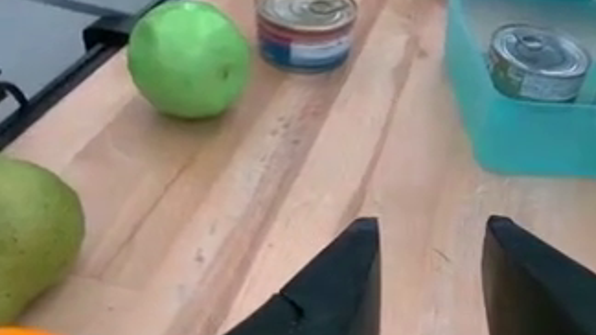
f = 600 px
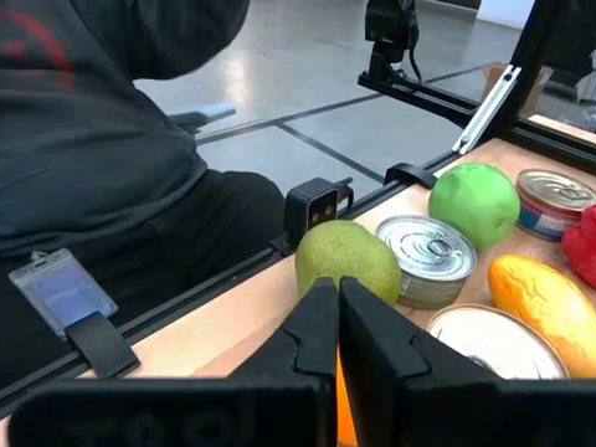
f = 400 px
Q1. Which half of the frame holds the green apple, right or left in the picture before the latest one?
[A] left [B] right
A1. A

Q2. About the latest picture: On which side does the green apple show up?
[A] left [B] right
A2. B

